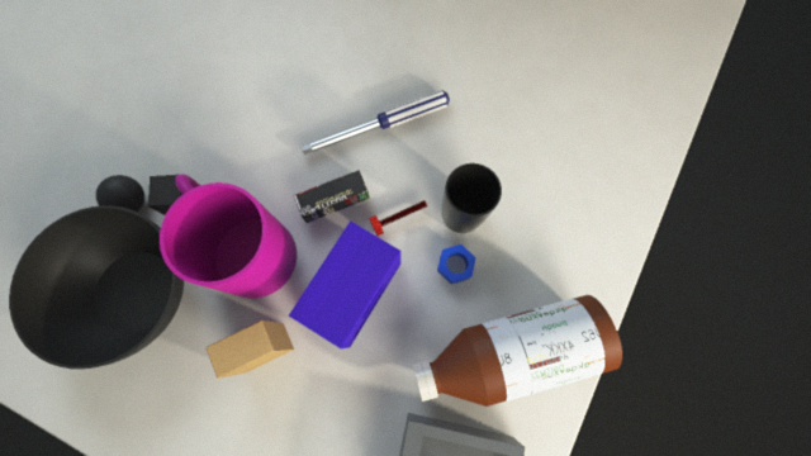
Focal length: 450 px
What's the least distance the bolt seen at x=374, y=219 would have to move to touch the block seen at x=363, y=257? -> About 0.4 inches.
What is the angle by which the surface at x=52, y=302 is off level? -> About 64 deg.
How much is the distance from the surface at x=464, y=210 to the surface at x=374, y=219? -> About 3.5 inches.
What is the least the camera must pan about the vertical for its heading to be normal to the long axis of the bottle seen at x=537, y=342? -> About 15 deg.
